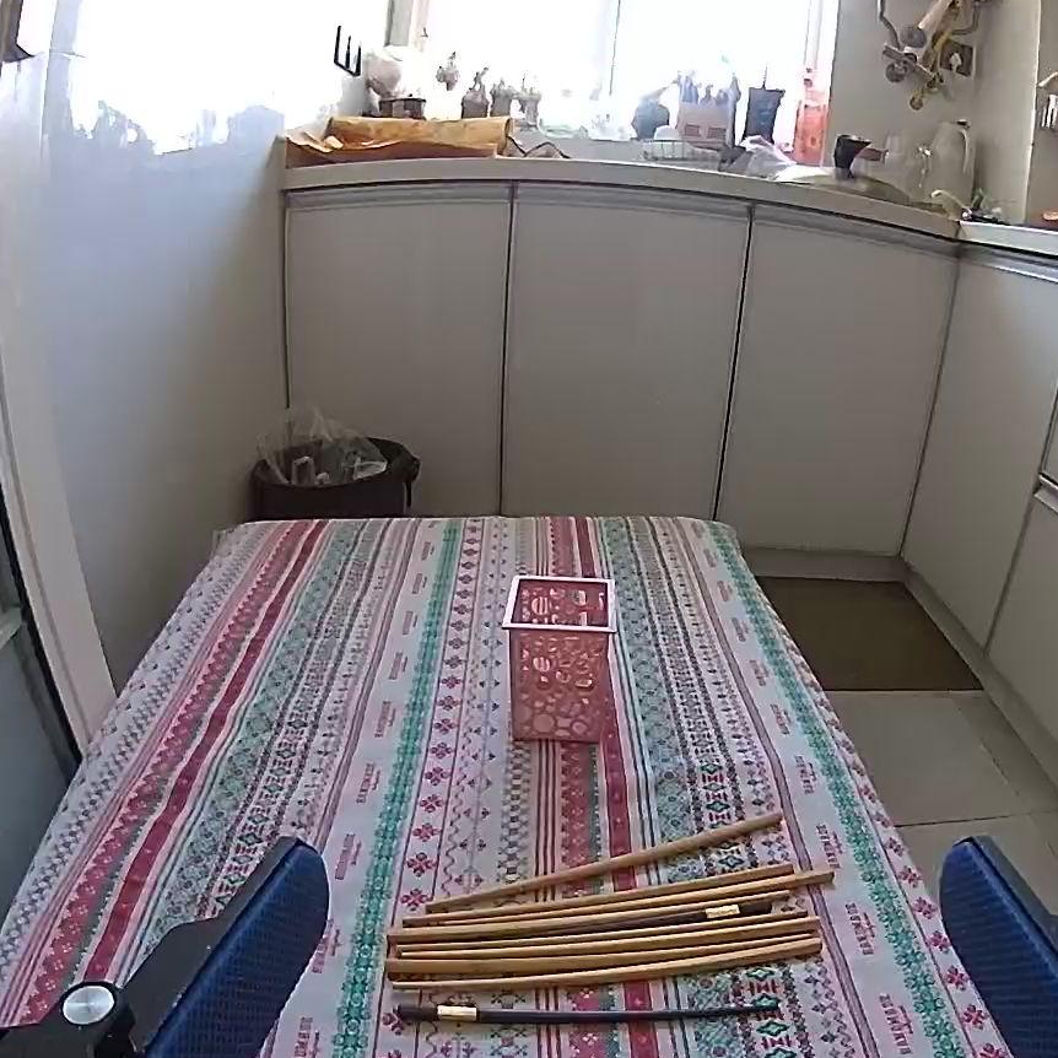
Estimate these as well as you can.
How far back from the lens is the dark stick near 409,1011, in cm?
33.4 cm
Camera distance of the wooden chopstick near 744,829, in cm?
47.4 cm
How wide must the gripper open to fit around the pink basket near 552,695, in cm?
6.6 cm
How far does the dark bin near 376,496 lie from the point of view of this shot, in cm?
108.3 cm
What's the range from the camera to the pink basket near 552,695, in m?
0.520 m
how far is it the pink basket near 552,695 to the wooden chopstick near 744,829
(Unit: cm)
15.9 cm
